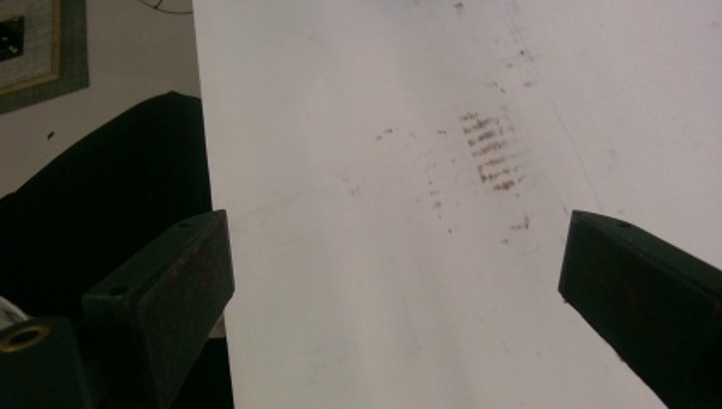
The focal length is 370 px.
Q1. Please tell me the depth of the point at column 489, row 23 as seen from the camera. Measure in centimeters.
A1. 33.7 cm

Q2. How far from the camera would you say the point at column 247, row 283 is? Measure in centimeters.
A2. 29.6 cm

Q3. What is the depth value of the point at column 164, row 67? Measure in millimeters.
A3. 1324 mm

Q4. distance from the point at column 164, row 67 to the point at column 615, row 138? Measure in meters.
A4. 1.443 m

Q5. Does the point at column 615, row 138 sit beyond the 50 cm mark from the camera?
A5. no

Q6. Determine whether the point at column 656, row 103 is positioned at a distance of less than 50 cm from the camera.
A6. yes

